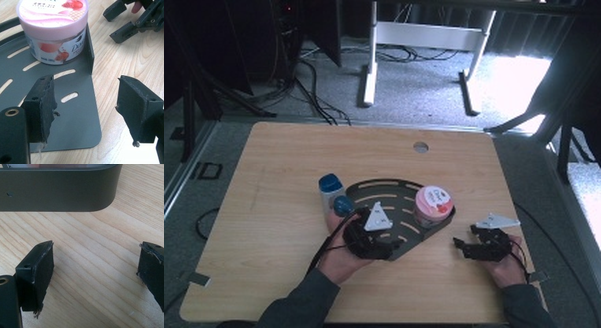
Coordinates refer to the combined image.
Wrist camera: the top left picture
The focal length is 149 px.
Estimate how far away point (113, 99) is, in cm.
20.3
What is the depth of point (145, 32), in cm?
28.0
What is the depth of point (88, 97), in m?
0.203
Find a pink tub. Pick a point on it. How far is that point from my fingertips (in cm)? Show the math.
Where the fingertips would meet: pixel (85, 92), depth ≈ 11.4 cm
Pink tub: pixel (53, 28), depth ≈ 17.7 cm
Ahead = object depth − fingertip depth = 17.7 − 11.4 = 6.3 cm
Right of the fingertips ≈ -3.4 cm
Down from the fingertips ≈ -7.1 cm
Straight-line distance = √(ahead² + right² + down²) = √(6.3² + (-3.4)² + (-7.1)²) = 10.1 cm
